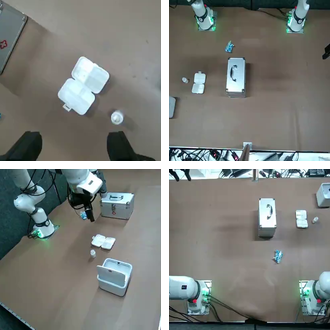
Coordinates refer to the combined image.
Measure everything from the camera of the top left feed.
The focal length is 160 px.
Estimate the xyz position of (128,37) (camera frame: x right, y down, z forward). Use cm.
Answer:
(13.9, -12.5, 45.4)

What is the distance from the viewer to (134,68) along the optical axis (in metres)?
0.447

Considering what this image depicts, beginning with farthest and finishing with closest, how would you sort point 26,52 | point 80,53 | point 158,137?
point 26,52 > point 80,53 > point 158,137

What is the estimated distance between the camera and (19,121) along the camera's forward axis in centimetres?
58.6

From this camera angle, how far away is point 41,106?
21.80 inches

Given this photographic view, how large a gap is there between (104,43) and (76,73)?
0.124 meters

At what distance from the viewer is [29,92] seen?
0.571m

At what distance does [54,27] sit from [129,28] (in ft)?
0.808

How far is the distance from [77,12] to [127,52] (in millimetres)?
204

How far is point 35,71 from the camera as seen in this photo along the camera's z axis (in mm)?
562

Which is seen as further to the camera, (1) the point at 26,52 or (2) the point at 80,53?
(1) the point at 26,52

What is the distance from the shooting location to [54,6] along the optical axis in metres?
0.539

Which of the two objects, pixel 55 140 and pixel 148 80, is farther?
pixel 55 140

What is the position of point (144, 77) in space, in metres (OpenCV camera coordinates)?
(0.182, -0.008, 0.437)

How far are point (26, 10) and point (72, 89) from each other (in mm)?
337

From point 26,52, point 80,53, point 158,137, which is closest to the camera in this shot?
point 158,137

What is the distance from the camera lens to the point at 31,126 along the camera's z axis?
568 millimetres

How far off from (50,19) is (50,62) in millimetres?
147

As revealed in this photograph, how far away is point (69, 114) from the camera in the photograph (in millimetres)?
516

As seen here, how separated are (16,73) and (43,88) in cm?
13.0

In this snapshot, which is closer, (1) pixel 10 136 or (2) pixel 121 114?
(2) pixel 121 114

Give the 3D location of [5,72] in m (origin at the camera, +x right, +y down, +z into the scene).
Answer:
(-0.287, -0.031, 0.610)

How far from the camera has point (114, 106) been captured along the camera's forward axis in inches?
18.33
